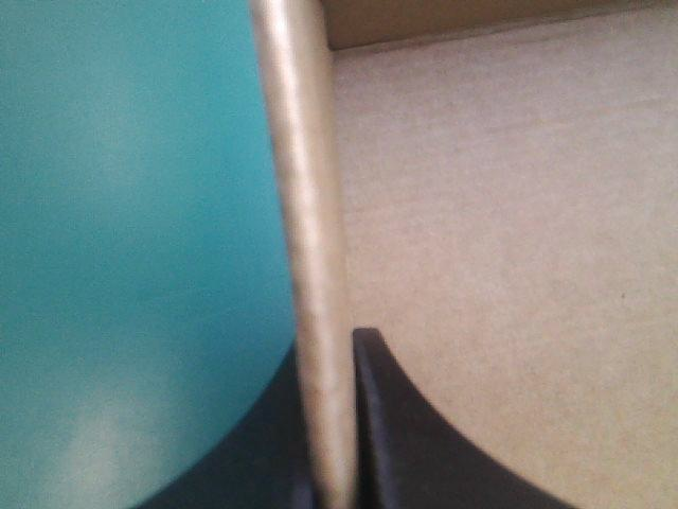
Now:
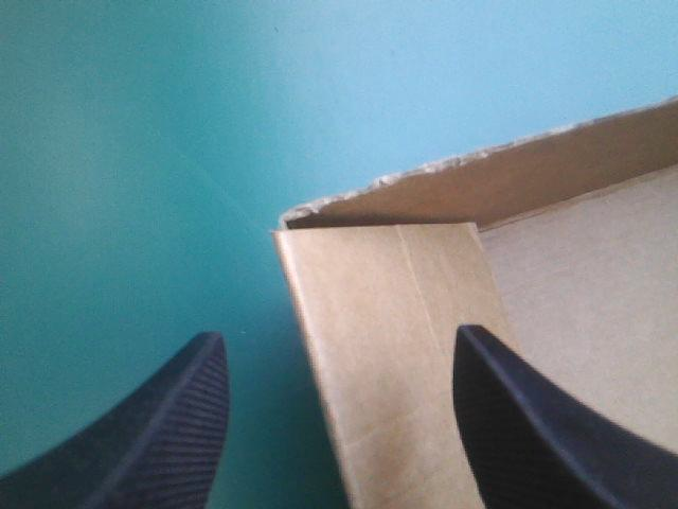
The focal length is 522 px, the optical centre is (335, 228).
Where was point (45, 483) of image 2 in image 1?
on the gripper
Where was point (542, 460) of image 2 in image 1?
on the gripper
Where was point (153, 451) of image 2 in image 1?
on the gripper
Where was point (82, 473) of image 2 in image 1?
on the gripper
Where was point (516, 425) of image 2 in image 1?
on the gripper
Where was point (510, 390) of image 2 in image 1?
on the gripper
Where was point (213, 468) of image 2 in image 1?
on the gripper
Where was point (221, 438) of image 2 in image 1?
on the gripper
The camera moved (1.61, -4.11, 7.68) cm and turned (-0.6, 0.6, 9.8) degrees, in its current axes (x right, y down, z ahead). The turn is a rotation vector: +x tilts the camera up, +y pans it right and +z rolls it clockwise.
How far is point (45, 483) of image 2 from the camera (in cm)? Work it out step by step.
In image 1: it moves with the camera, so can't triangulate
Depth ≈ 6.4 cm
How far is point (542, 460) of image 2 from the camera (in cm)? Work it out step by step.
In image 1: it moves with the camera, so can't triangulate
Depth ≈ 7.3 cm
